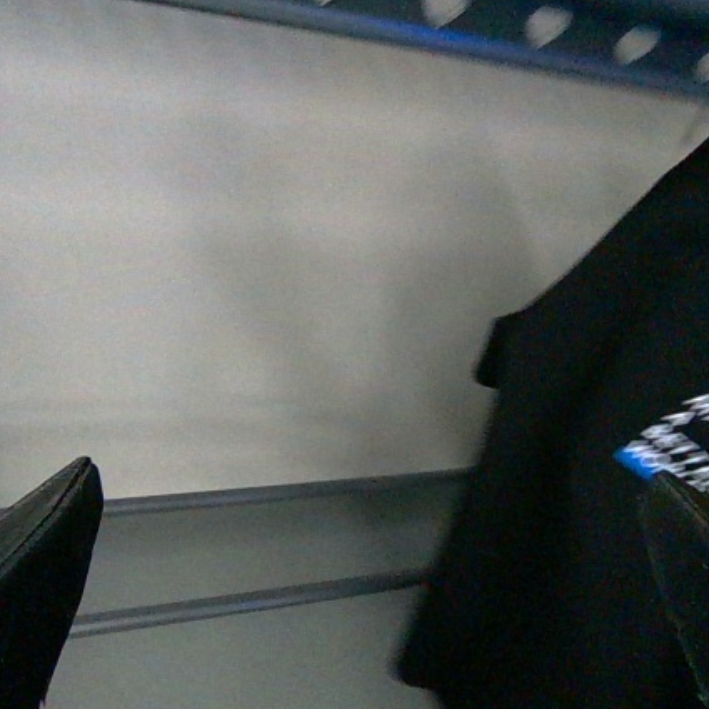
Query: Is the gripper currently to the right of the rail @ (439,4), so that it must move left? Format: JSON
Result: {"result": false}
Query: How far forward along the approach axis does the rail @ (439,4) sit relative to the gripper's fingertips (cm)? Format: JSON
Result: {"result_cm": 24.1}
